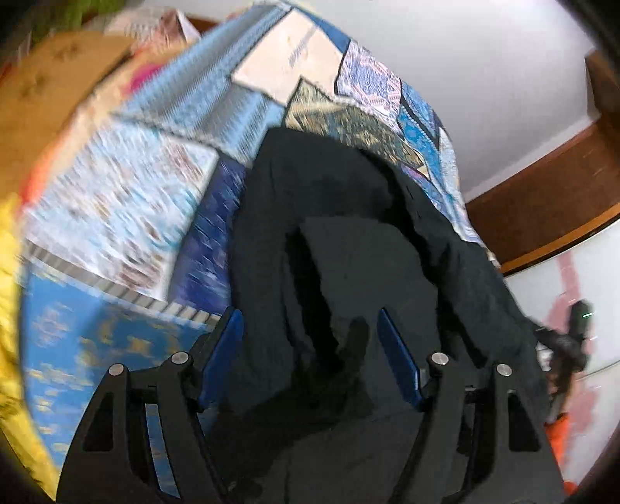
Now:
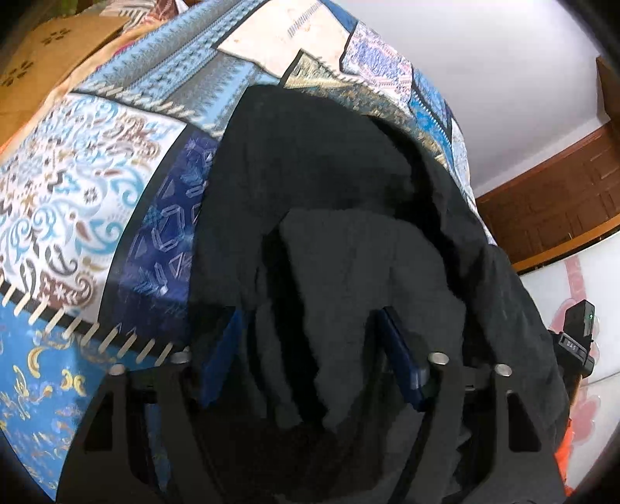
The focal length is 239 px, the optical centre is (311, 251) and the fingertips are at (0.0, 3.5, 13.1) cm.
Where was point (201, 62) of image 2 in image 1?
[219, 94]
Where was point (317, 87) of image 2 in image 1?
[316, 114]
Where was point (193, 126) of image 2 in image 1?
[223, 153]
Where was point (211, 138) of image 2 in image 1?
[238, 164]
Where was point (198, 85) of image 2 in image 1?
[220, 116]
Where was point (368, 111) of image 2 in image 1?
[358, 133]
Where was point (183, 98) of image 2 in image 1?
[211, 129]
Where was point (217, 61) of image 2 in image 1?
[232, 93]
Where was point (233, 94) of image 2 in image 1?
[248, 123]
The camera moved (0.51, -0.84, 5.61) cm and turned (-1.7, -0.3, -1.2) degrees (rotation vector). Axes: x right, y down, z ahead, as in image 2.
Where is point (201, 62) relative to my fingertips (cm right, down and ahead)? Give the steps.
In image 1: (219, 94)
Lens distortion: too large to triangulate
Estimated depth ≈ 16.4 cm
Right of the camera ≈ -11.1 cm
Down from the camera ≈ -19.0 cm
From the fingertips = (right, down, depth) − fingertips = (-11.1, -19.0, 16.4) − (0.0, 3.5, 13.1) = (-11.1, -22.5, 3.3) cm
Between the fingers? no
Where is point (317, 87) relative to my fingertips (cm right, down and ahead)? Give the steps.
In image 1: (316, 114)
Lens distortion: too large to triangulate
Estimated depth ≈ 24.0 cm
Right of the camera ≈ 0.8 cm
Down from the camera ≈ -19.8 cm
From the fingertips = (right, down, depth) − fingertips = (0.8, -19.8, 24.0) − (0.0, 3.5, 13.1) = (0.8, -23.3, 10.9) cm
Between the fingers? no
